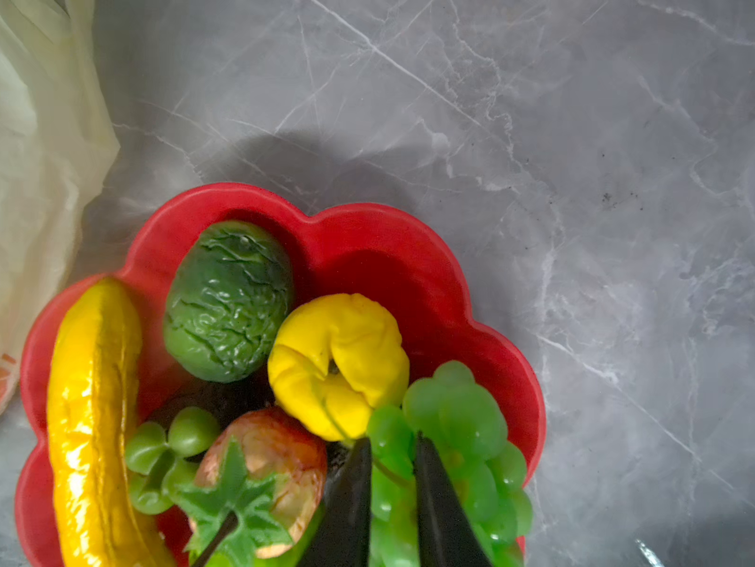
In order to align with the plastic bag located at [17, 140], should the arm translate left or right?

left

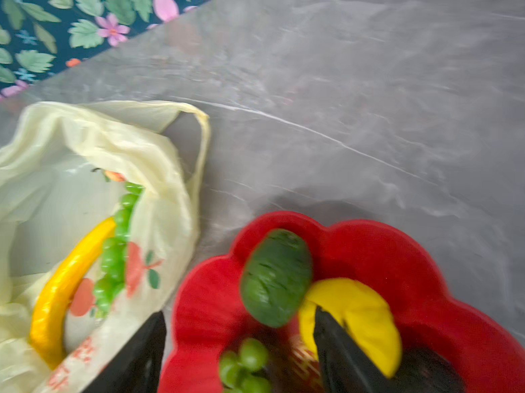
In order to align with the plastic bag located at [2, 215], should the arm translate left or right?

left

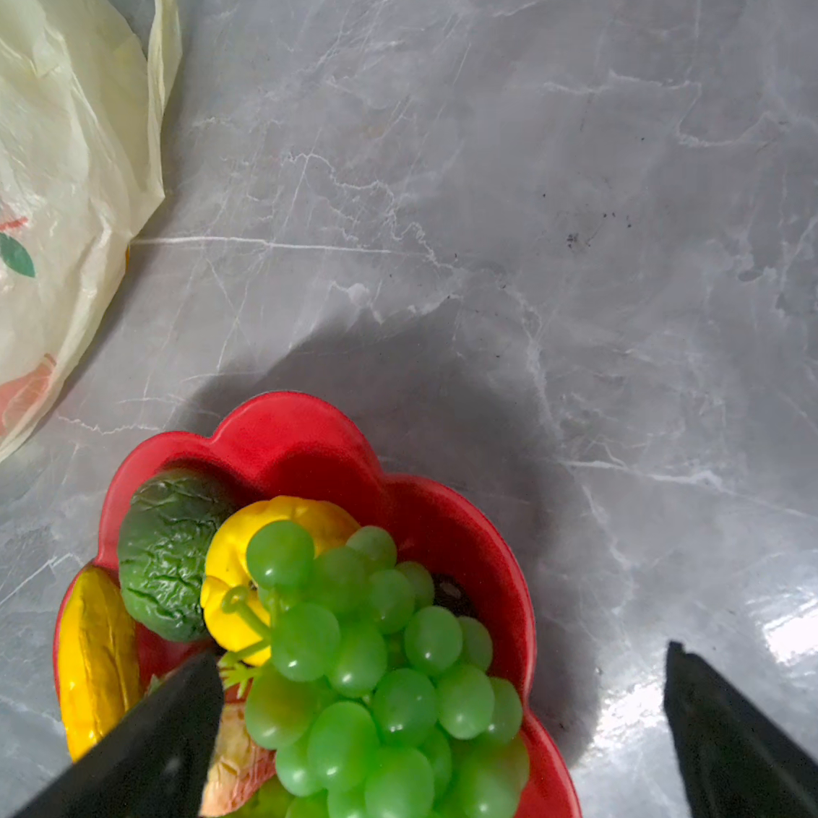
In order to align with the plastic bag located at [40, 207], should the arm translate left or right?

left

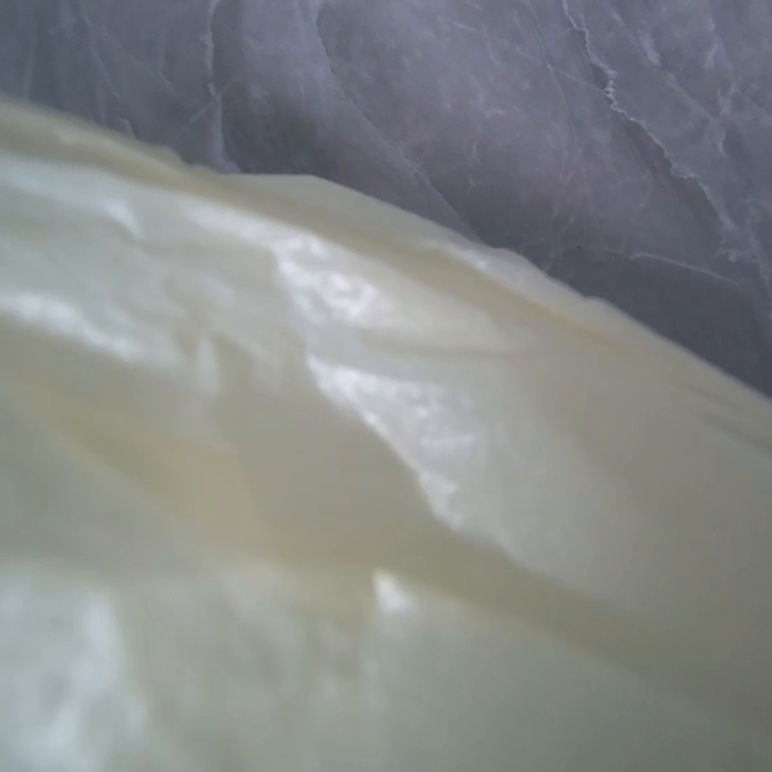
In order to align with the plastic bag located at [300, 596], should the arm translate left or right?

left

